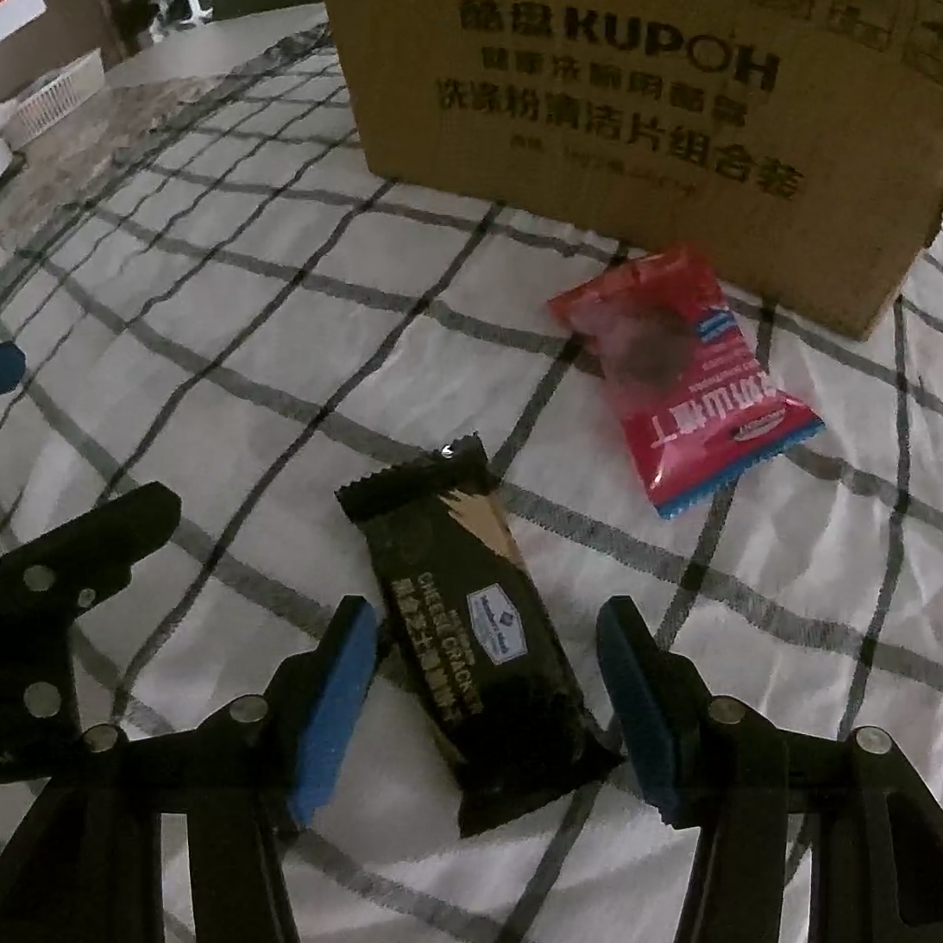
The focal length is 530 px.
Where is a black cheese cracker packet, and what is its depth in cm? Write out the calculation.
Pixel: (489, 669)
Endpoints: (406, 662), (544, 605)
Apparent size = √((544 − 406)² + (662 − 605)²) = 149 px
Real size ≈ 3.5 cm
Depth = focal length × real size / apparent size = 530 × 3.5 / 149 = 12.4 cm
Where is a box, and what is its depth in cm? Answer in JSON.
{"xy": [758, 70], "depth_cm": 10.2}
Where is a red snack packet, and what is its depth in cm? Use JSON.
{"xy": [700, 412], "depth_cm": 13.1}
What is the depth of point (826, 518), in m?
0.13
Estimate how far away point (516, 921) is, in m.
0.09
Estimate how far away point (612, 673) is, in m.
0.10
